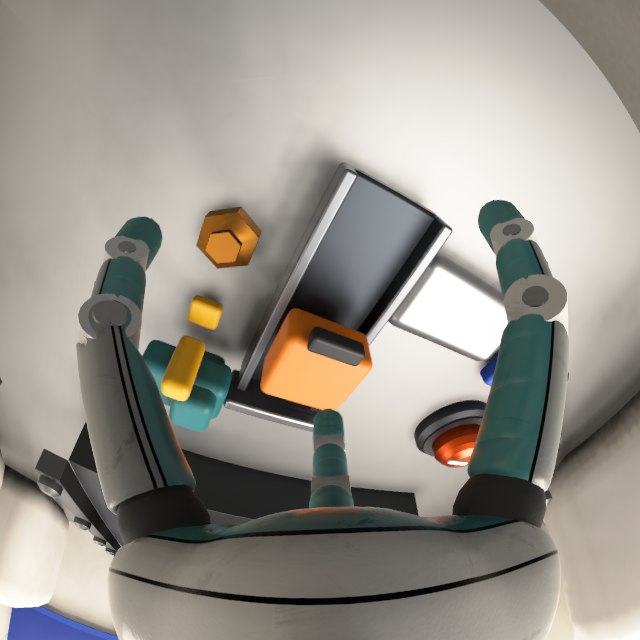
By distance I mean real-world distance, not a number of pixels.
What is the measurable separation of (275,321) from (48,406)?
659 millimetres

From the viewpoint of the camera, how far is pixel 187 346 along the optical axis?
0.992ft

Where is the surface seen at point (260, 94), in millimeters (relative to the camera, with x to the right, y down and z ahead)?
(-53, -202, 226)

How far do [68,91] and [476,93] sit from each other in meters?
0.420

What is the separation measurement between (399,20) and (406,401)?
0.509 metres

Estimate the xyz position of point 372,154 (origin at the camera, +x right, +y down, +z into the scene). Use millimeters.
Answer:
(50, -156, 264)

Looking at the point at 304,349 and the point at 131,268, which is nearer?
the point at 131,268

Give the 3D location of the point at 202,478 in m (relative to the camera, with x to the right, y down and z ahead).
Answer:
(-0.240, 0.324, 0.551)

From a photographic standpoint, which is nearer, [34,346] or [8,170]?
[8,170]

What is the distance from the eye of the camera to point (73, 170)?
245 millimetres

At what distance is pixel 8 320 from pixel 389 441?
76.4cm

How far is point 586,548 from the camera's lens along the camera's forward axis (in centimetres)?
43.0

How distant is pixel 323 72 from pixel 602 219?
399mm

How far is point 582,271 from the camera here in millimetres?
339

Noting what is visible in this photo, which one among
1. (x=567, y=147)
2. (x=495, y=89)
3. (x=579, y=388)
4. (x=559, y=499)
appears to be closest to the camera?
(x=495, y=89)

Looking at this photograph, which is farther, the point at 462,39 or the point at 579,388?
the point at 579,388

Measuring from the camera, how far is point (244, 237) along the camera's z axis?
287 millimetres

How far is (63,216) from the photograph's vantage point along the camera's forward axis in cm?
27.6

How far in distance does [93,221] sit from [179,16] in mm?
243

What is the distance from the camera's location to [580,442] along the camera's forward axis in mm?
707

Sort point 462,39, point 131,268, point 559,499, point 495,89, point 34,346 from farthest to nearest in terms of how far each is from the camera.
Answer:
1. point 559,499
2. point 34,346
3. point 495,89
4. point 462,39
5. point 131,268

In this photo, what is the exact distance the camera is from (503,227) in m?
0.091

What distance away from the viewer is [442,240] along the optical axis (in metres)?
0.255
